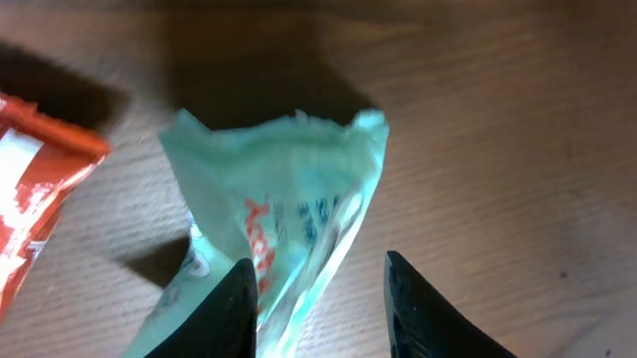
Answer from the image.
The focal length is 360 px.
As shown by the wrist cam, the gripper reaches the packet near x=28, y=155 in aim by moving up.
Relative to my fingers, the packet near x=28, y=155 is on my left.
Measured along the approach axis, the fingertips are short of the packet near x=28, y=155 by 2 cm.
